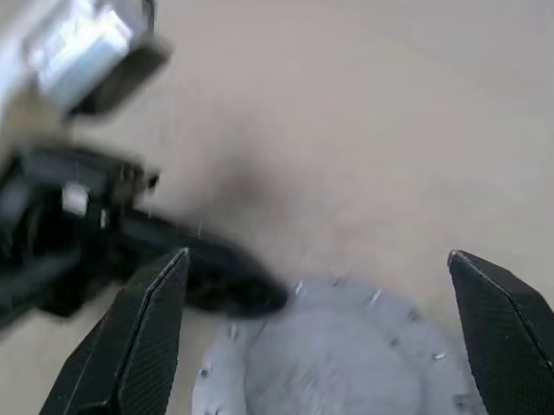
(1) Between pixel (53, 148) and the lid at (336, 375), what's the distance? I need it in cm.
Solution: 12.9
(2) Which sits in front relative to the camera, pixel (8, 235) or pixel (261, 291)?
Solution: pixel (8, 235)
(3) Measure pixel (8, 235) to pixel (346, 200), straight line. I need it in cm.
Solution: 16.4
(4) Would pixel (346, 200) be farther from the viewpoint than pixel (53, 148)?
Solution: Yes
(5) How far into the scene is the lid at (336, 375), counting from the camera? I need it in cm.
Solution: 15.2
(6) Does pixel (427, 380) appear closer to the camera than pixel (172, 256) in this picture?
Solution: No
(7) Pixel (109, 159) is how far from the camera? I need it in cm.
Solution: 14.6
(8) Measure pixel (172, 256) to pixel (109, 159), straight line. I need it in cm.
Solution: 6.2
